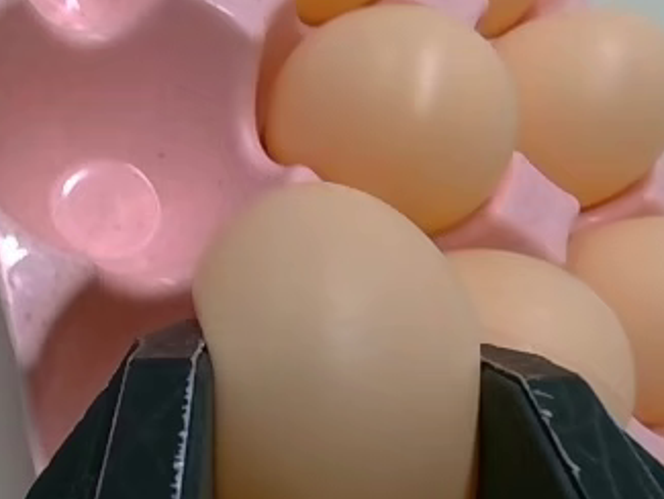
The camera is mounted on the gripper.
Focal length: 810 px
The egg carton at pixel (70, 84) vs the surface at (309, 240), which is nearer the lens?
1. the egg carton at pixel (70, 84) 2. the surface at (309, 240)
2.

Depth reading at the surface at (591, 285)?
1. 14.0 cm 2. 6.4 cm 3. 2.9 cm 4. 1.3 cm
1.

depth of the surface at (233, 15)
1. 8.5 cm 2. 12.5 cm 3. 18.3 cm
2.

